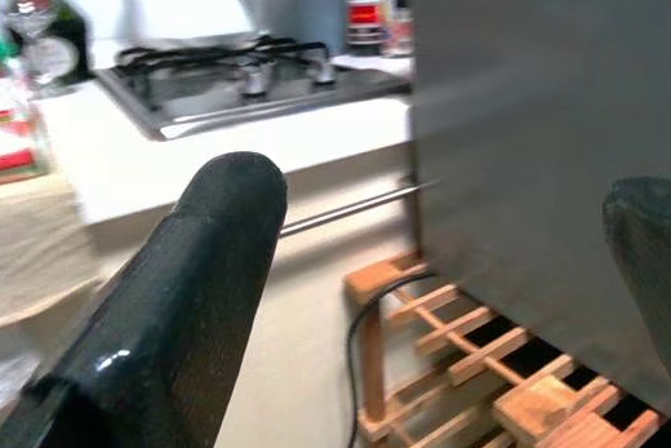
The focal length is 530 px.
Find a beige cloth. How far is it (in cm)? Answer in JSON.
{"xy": [41, 257], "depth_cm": 35.7}
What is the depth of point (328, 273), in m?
0.538
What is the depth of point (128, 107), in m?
0.537
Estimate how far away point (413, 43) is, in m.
0.445
